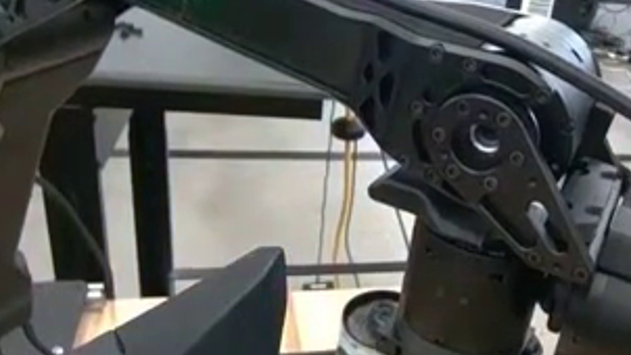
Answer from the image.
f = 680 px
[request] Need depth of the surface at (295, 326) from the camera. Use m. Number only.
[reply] 0.716
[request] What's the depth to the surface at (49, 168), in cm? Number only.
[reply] 95.4
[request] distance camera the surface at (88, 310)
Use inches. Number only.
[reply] 28.1
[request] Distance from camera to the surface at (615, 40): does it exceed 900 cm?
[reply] no
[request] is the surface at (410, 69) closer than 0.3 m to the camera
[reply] yes
